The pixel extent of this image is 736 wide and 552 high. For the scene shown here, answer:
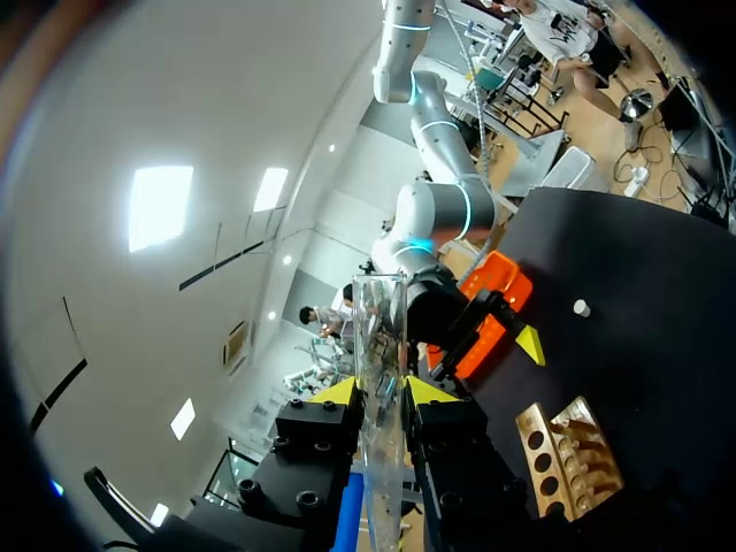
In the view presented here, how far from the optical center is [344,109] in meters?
3.290

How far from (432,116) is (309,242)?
5329 millimetres

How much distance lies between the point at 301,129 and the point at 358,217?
101.94 inches

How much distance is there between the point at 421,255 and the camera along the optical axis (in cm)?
38.5

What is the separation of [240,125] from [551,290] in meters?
2.453

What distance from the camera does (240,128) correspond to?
158.4cm

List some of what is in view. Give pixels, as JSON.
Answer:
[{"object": "clear test tube", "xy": [377, 334]}]

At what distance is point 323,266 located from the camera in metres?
5.626

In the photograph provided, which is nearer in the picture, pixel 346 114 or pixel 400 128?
pixel 346 114

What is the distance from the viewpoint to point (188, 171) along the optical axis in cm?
122.8

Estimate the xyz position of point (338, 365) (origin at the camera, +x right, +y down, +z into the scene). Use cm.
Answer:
(-50.9, 94.6, 286.9)

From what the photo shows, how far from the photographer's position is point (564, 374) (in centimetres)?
26.8

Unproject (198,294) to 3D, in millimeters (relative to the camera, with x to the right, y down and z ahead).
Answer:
(-1999, 75, 2144)

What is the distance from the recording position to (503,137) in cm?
306.9

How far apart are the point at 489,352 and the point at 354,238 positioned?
500.0cm

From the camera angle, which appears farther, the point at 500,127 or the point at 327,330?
the point at 327,330

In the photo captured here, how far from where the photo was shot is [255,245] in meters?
3.170

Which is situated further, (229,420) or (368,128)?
(368,128)
